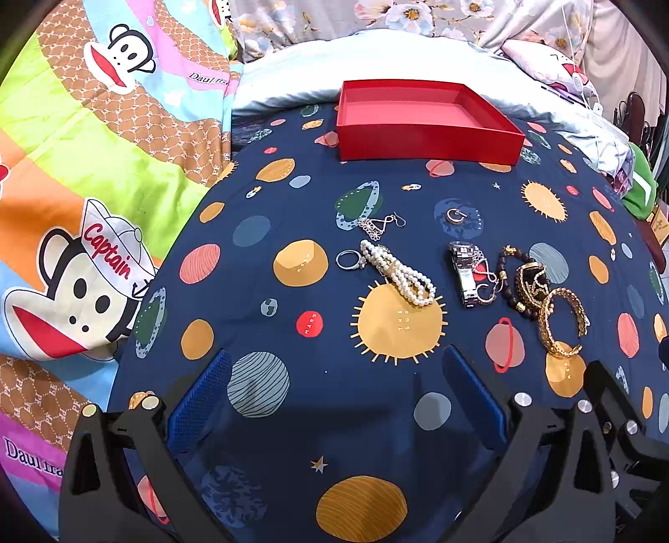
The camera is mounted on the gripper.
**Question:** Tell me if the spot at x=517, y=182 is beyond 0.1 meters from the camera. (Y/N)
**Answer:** Y

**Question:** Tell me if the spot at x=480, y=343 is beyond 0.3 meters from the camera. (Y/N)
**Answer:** N

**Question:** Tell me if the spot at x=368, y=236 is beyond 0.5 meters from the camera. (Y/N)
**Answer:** N

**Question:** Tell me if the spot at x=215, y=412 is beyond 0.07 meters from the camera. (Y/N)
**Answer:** Y

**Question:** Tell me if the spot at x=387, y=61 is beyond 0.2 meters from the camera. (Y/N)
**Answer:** Y

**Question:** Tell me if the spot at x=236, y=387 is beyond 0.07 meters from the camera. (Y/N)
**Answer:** Y

